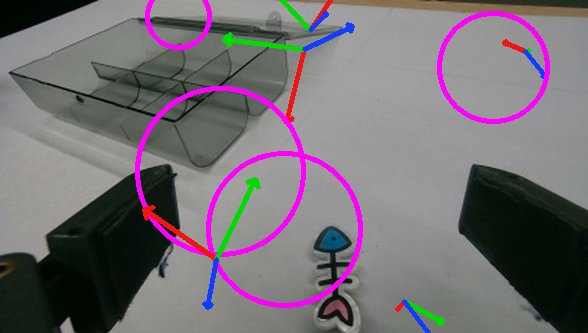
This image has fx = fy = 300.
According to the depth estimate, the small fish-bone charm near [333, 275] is 13 centimetres from the camera.
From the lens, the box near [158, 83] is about 25 centimetres away.
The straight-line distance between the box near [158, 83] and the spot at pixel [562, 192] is 28 centimetres.
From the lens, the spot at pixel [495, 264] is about 8 centimetres away.
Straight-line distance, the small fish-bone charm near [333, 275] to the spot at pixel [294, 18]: 35 centimetres.
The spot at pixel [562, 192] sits 16 centimetres from the camera.
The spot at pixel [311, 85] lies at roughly 26 centimetres from the camera.
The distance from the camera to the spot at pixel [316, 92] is 25 centimetres.
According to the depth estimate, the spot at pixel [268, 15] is 40 centimetres from the camera.
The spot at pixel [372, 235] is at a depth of 15 centimetres.
